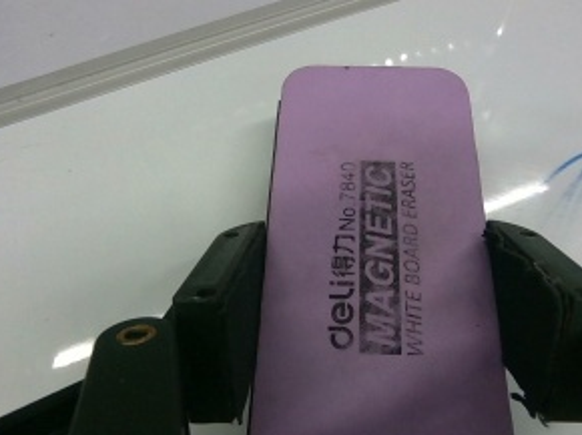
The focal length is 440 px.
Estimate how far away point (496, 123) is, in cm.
14.6
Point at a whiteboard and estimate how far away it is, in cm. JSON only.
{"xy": [83, 199], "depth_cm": 14.0}
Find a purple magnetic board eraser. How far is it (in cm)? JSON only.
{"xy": [382, 405], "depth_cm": 7.7}
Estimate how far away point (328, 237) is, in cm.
8.9
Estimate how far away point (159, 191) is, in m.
0.14
